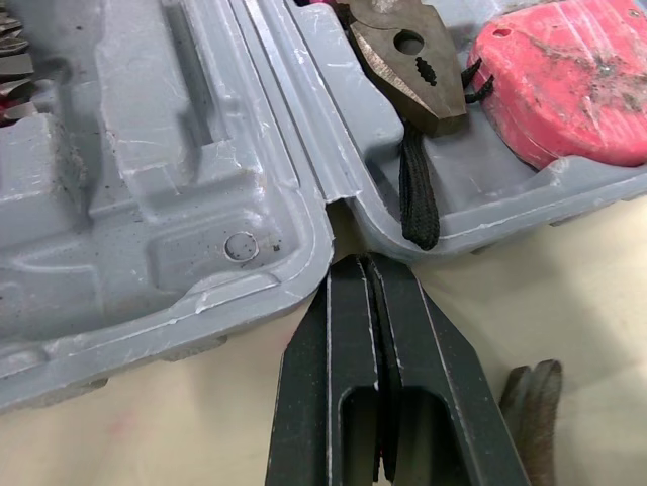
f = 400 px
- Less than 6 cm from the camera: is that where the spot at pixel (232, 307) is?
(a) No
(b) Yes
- (a)
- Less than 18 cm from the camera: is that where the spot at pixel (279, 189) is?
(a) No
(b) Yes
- (b)
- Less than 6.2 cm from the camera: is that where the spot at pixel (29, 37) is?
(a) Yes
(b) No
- (b)
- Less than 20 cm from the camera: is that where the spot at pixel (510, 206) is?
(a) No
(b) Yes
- (b)
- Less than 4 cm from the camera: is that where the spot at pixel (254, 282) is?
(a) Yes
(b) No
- (b)
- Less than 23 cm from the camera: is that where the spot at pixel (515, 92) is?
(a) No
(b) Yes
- (b)
